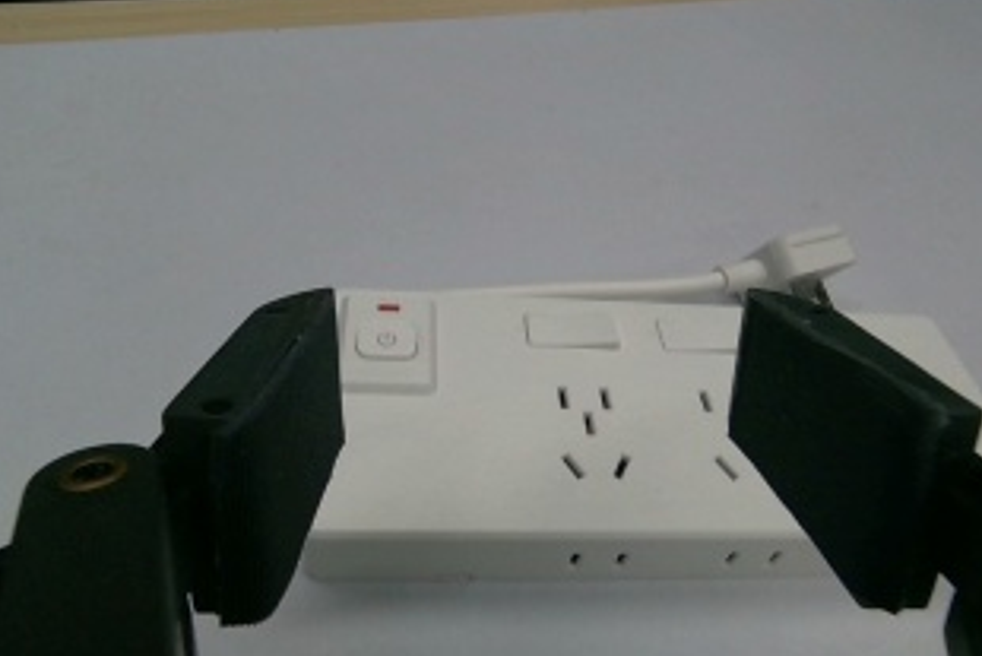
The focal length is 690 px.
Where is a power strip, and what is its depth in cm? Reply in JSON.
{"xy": [543, 464], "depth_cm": 18.7}
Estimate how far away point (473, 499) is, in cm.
17.8
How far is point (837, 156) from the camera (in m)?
0.368
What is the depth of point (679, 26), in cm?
46.2
